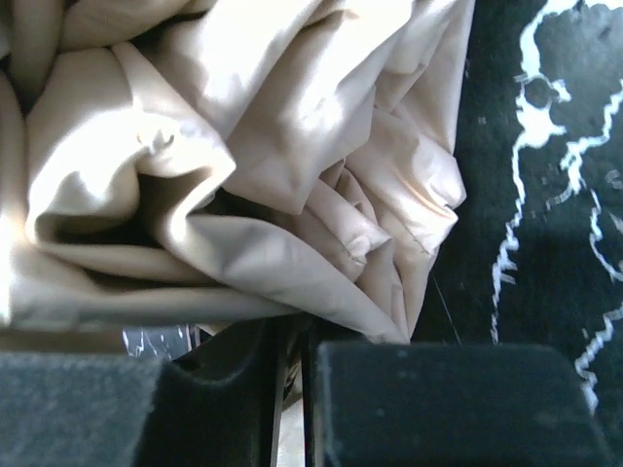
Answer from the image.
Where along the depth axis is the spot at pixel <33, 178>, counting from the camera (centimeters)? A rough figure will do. 7 cm
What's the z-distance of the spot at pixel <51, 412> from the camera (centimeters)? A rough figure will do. 3 cm
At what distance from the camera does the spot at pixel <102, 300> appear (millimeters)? 71 mm
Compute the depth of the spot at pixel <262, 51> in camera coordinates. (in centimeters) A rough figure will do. 7 cm
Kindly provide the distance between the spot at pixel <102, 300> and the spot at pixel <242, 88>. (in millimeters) 43 mm
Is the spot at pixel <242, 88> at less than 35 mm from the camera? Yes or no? no
